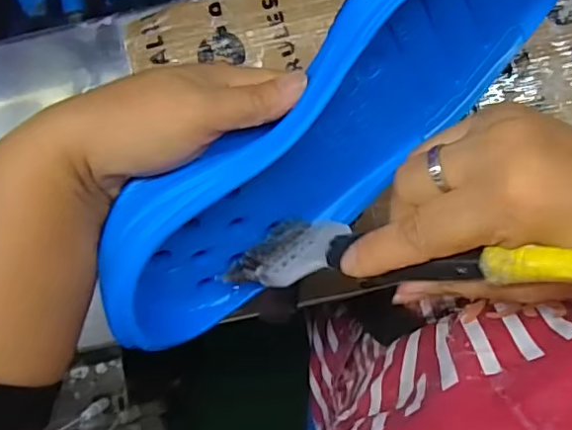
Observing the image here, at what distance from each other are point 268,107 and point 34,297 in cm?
12.2

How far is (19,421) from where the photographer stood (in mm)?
272

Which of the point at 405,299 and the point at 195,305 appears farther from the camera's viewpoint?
the point at 195,305

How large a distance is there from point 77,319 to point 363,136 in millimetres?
155

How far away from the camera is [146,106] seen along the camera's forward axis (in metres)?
0.25

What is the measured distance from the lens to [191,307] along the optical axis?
0.961 feet

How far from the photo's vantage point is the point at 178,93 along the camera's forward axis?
0.821ft

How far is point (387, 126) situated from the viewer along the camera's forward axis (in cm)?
29.5

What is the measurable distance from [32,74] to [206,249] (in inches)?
10.20

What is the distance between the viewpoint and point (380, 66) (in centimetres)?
26.6

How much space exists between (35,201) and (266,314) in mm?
206

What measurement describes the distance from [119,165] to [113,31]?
229mm

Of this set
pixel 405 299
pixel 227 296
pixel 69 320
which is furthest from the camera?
pixel 227 296

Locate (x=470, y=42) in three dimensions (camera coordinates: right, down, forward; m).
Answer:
(0.097, -0.091, 0.278)

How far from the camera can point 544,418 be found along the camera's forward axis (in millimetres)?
169

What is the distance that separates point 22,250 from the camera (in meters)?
0.25

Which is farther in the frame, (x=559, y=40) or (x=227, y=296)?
(x=559, y=40)

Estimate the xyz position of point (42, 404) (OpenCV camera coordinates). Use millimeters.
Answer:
(-103, 82, 284)

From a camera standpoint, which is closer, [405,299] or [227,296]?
[405,299]

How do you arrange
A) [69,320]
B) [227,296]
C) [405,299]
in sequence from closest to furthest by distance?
[405,299] → [69,320] → [227,296]

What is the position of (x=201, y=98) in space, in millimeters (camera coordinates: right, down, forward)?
(-35, -51, 251)

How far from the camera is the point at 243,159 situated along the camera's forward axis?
0.26m
